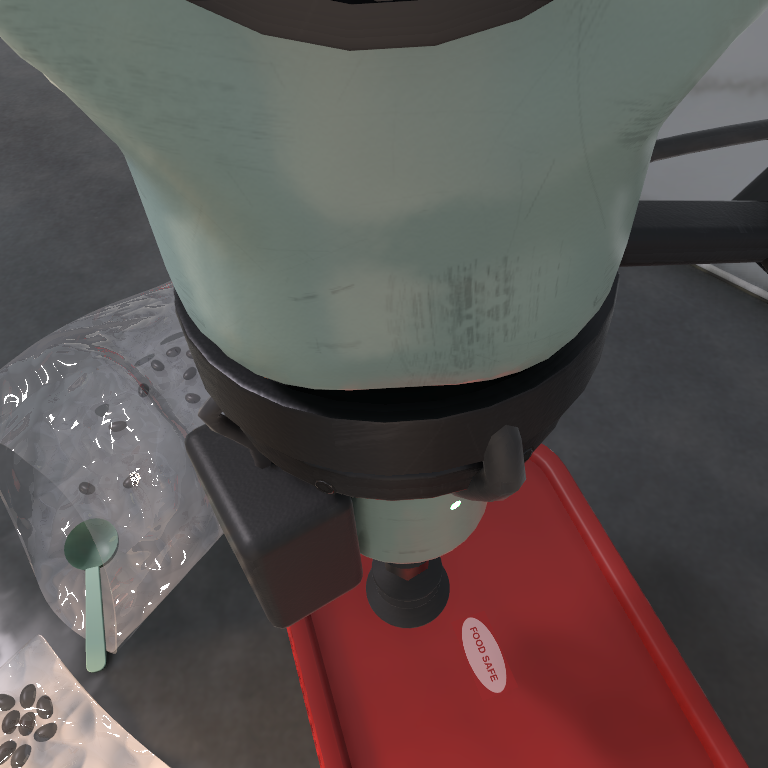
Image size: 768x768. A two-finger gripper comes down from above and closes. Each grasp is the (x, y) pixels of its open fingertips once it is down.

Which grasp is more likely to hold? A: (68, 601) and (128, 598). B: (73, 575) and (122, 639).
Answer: A

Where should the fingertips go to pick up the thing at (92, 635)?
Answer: [[68, 611], [131, 605]]

